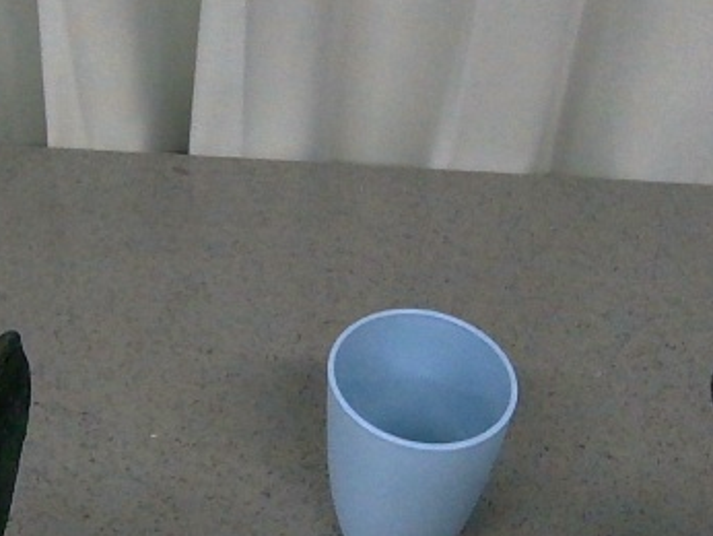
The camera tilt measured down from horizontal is 36 degrees.
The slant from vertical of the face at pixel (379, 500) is 8 degrees.
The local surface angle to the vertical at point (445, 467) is 7 degrees.
